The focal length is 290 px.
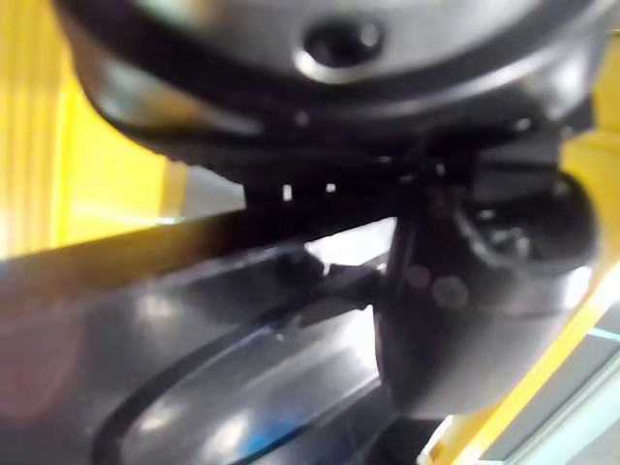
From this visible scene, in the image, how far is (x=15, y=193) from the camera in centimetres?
24.6

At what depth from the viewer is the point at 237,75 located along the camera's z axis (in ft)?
0.141

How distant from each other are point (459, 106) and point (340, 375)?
4.54 inches

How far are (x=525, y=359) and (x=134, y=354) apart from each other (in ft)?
0.278

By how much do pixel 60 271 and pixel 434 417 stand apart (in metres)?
0.089

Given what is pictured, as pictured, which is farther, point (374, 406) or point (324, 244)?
point (374, 406)

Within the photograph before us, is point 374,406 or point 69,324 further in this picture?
point 374,406

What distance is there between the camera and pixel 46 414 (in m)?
0.064

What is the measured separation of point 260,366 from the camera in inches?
3.89

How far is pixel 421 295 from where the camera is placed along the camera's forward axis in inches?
2.42

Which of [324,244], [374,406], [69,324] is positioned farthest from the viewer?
[374,406]

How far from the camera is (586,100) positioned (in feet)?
0.149

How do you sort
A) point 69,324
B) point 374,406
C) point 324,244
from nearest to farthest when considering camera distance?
point 69,324, point 324,244, point 374,406

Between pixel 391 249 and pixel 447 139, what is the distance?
26 millimetres

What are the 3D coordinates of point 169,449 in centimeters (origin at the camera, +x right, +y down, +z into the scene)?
(-5.1, 6.7, 9.5)

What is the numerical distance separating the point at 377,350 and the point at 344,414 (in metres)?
0.072

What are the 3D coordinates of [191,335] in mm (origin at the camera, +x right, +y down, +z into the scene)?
(-34, 23, 76)

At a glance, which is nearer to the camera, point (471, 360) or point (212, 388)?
point (471, 360)

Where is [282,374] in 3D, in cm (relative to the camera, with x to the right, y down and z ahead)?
(-1.5, 4.7, 10.8)

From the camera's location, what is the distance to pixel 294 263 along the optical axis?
0.258 feet

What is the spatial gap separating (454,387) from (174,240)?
7.3cm

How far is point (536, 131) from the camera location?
4.8 centimetres

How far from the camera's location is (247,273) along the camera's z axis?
0.239 ft
